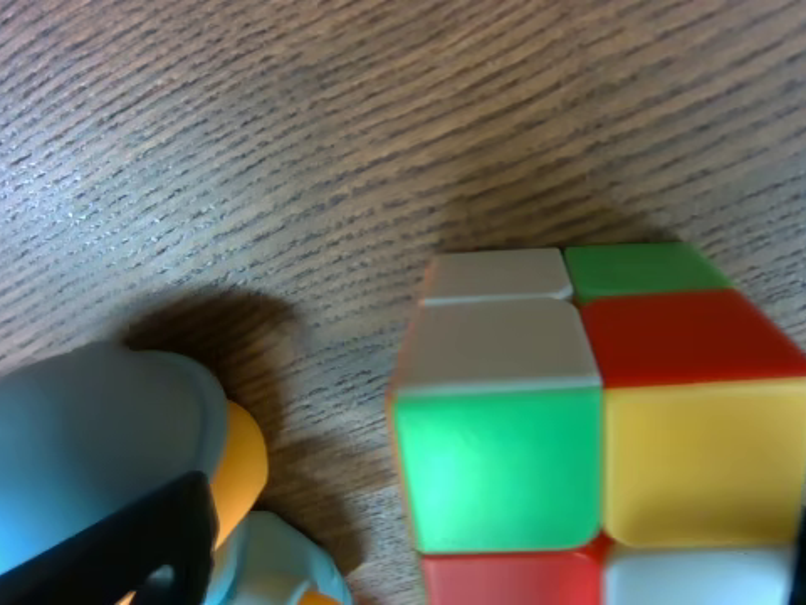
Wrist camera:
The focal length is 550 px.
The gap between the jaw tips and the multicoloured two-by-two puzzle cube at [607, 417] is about 4.2 cm.
